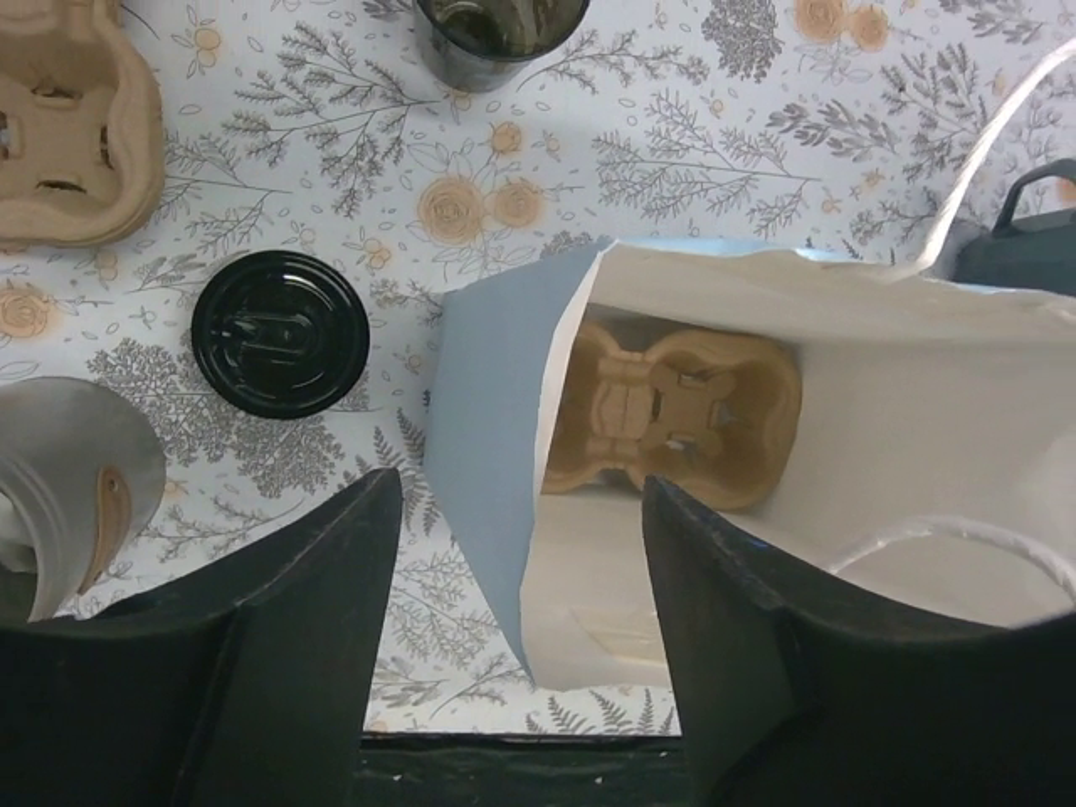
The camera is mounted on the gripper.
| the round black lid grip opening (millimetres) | 89 |
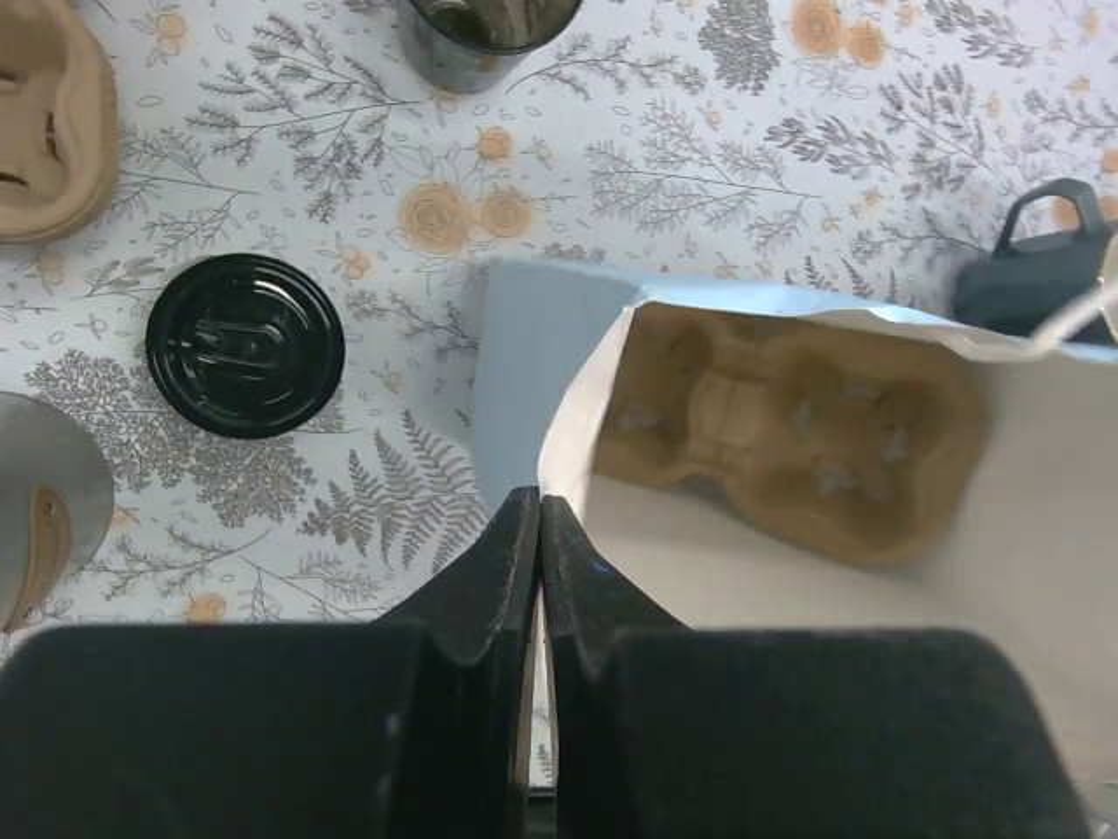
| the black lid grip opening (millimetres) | 89 |
